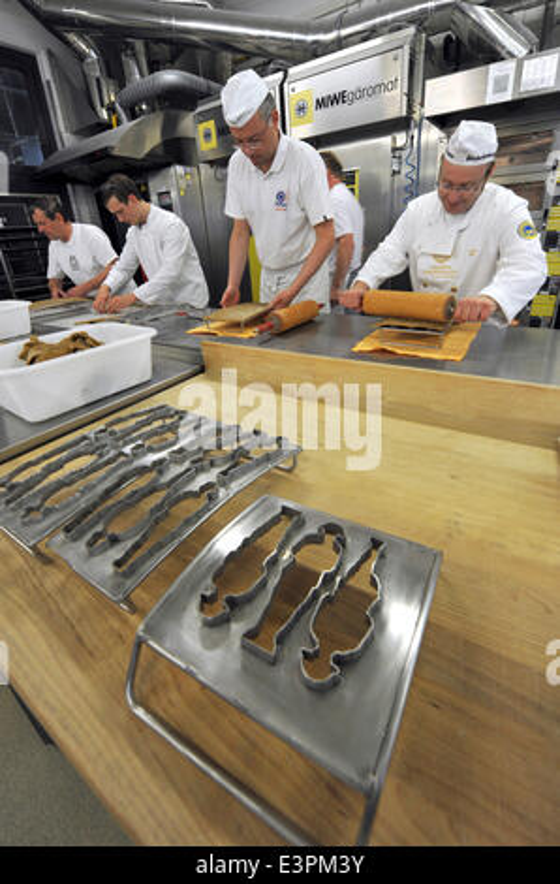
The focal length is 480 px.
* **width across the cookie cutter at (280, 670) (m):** 0.34
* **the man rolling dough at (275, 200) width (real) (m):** 0.41
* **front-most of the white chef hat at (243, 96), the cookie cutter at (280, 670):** cookie cutter
